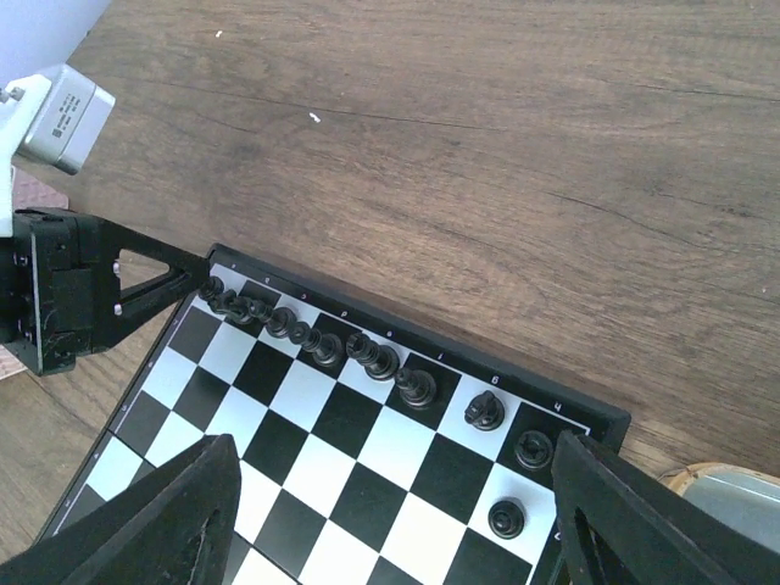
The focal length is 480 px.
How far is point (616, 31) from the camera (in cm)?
31.3
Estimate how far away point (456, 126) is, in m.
0.327
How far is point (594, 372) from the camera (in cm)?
24.0
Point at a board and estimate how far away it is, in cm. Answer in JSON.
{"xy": [367, 488], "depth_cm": 23.9}
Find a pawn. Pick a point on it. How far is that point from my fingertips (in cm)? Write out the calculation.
Where the fingertips would meet: pixel (395, 464), depth ≈ 9.5 cm
Pawn: pixel (416, 384), depth ≈ 24.4 cm
Forward = object depth - fingertip depth = 24.4 - 9.5 = 14.9 cm
Right of the fingertips ≈ 1.3 cm
Down from the fingertips ≈ 1.3 cm
Straight-line distance = sqrt(forward^2 + right^2 + down^2) = sqrt(14.9^2 + 1.3^2 + 1.3^2) = 15.0 cm
